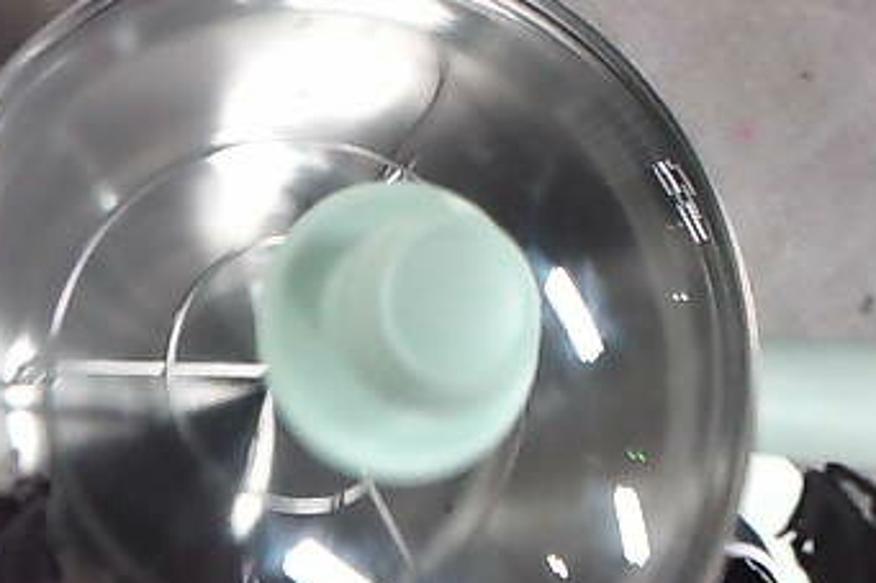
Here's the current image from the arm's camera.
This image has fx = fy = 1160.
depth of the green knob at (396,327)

16.8 cm

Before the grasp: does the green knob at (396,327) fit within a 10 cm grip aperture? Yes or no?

Yes

